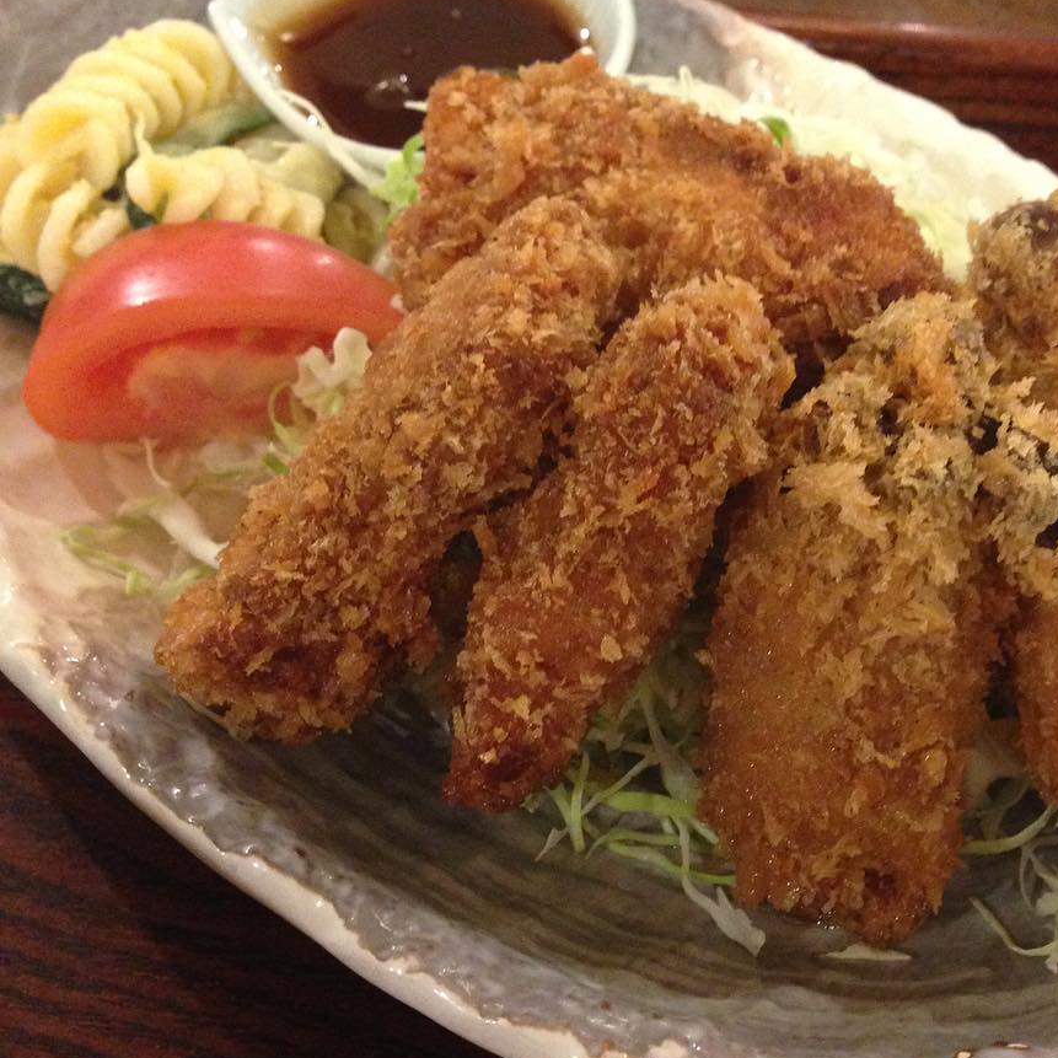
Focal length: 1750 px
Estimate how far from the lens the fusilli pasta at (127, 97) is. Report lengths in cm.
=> 29.6 cm
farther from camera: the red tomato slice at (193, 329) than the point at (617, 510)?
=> Yes
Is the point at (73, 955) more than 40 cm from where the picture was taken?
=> No
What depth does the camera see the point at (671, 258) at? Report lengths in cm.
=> 25.0 cm
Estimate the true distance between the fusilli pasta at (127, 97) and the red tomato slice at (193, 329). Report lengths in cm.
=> 5.2 cm
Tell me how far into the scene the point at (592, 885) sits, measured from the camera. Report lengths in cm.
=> 24.7 cm
